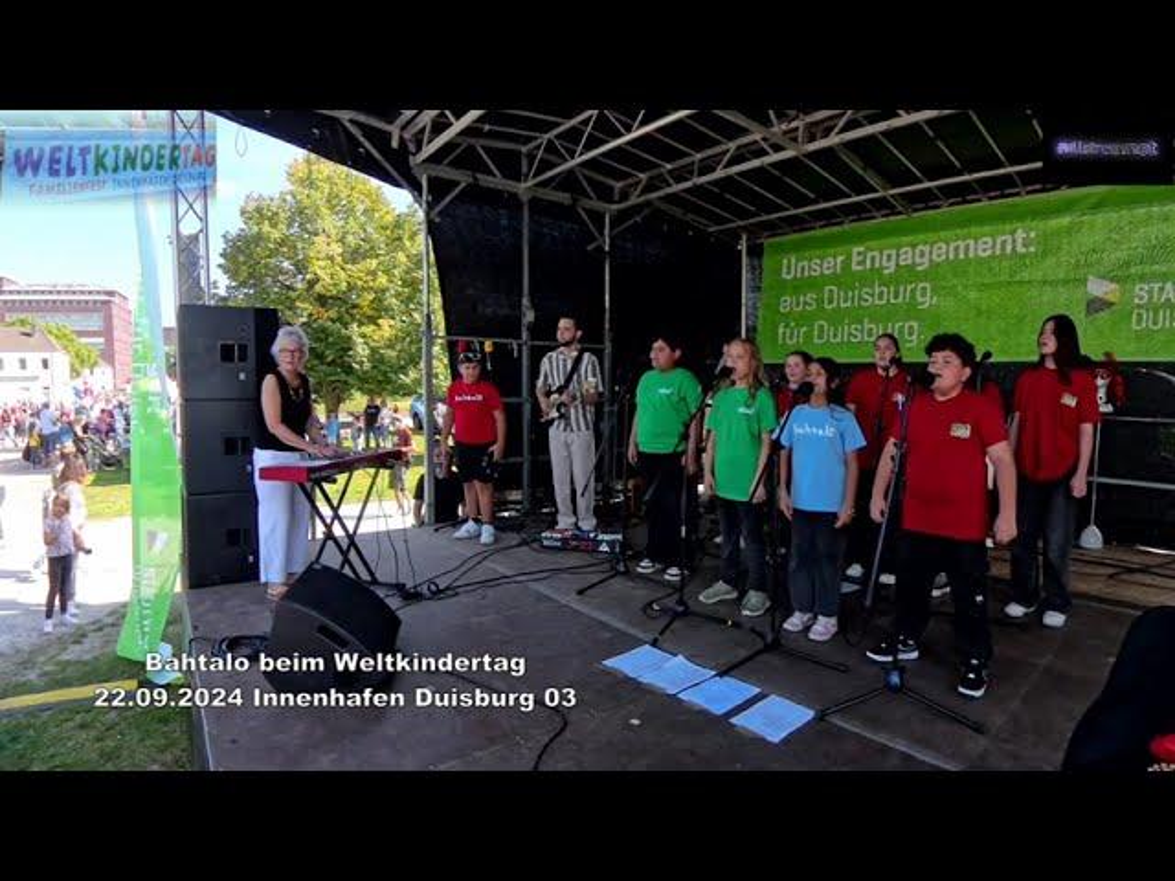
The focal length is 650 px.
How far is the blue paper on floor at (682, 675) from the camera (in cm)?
295.9
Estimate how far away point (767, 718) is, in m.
2.578
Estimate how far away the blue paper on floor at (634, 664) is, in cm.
312.9
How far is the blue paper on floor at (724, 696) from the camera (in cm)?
277.5
